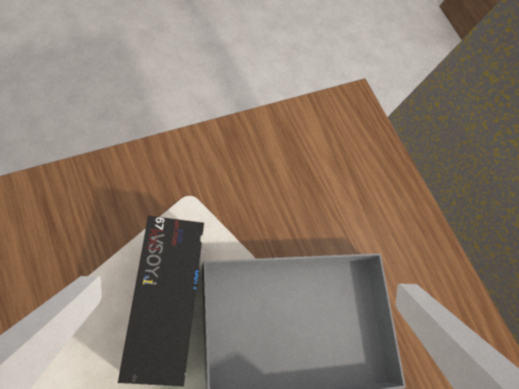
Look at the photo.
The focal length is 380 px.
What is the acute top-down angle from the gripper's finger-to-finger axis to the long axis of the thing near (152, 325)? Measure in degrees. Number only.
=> 87
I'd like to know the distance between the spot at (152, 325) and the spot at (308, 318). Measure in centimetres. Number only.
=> 15.9
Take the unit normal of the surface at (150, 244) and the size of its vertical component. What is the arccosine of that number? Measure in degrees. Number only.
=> 0
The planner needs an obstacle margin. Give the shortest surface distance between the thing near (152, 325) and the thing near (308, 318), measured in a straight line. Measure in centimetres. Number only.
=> 0.5
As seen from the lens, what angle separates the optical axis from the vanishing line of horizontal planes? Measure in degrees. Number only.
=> 66
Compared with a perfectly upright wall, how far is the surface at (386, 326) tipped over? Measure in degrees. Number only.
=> 0
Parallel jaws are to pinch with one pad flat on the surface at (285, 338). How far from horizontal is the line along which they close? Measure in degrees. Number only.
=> 90
